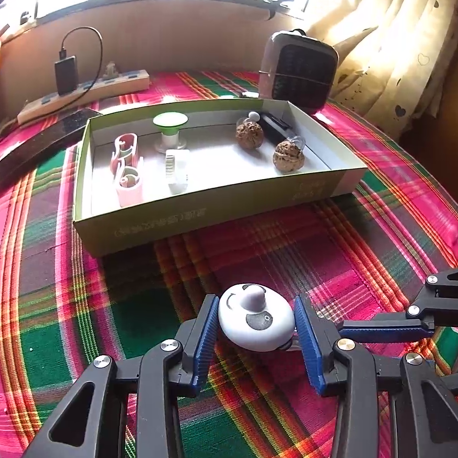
If a robot told to pick up whichever of the power strip seen at x=131, y=82 or the white panda-shaped gadget seen at x=255, y=315 is on the left grabbed the wrong one, which did it grab?
the white panda-shaped gadget
If the camera's far clipping plane were pulled steadily inward, which of the power strip seen at x=131, y=82 or the white panda-shaped gadget seen at x=255, y=315 would get clipped first?
the power strip
Sliding the white panda-shaped gadget seen at x=255, y=315 straight sideways in the image until it meets the power strip seen at x=131, y=82, which direction would it travel: left or right?
left
